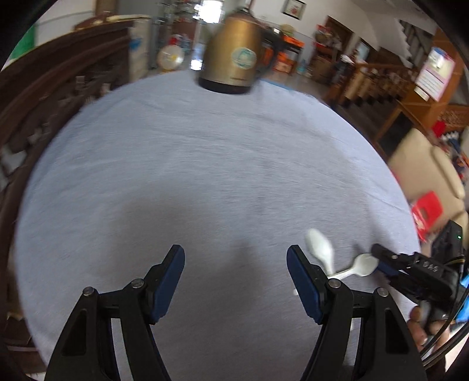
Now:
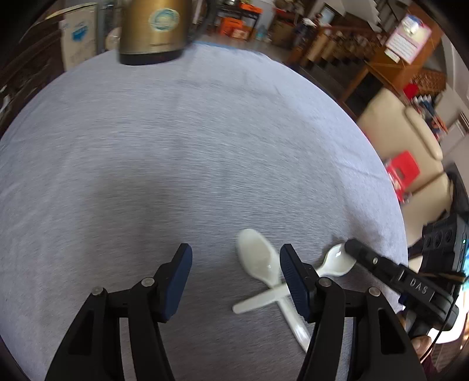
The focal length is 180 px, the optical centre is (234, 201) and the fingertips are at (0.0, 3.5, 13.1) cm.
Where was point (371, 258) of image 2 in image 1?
[391, 255]
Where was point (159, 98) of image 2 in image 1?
[246, 127]
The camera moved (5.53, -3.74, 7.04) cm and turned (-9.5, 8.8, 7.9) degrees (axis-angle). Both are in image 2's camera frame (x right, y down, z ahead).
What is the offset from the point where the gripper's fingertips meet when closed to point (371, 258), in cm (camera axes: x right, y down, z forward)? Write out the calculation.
Match in image 1: (391, 255)
Lens distortion: noticeable, but triangulation still works here
With the camera's turn undone = (391, 255) rotated by (9.5, -8.8, -7.9) degrees = (348, 203)
Disparity in y = 203 - 258 = -55 px
Pixels from centre = 203 - 201 = 2 px
Depth = (focal length × move down - pixels from centre × move ahead) / disparity = (180 × (-3.74) - 2 × 7.04) / (-55) = (-673.2 - 14.08) / (-55) = -687.28 / (-55) = 12.5 cm
Right of the camera ≈ 12.8 cm
Down from the camera ≈ 5.3 cm
From the fingertips = (right, down, depth) - fingertips = (12.8, 5.3, 12.5) - (0.0, 3.5, 13.1) = (12.8, 1.8, -0.6) cm
If I closed now, would that point be between the fingertips? no
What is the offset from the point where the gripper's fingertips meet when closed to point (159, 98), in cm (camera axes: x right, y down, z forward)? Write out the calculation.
Match in image 1: (246, 127)
Lens distortion: too large to triangulate
Estimated depth ≈ 19.6 cm
Right of the camera ≈ -9.8 cm
Down from the camera ≈ -13.6 cm
From the fingertips = (right, down, depth) - fingertips = (-9.8, -13.6, 19.6) - (0.0, 3.5, 13.1) = (-9.8, -17.1, 6.5) cm
If I closed now, would that point be between the fingertips? no
